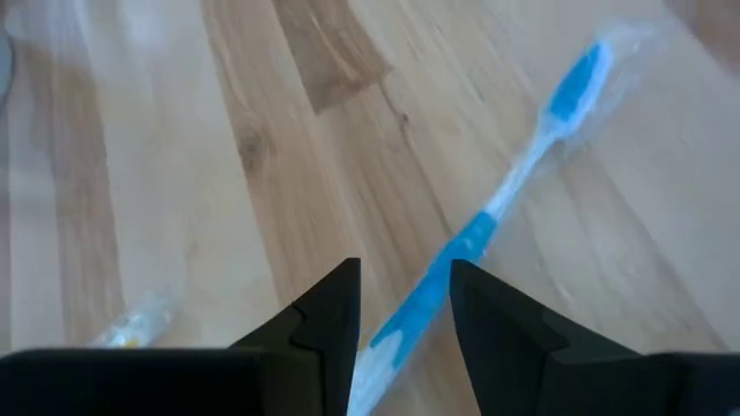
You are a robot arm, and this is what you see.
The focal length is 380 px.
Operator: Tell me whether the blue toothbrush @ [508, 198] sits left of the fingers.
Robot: no
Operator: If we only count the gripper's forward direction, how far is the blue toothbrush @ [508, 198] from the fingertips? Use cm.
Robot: 2.9
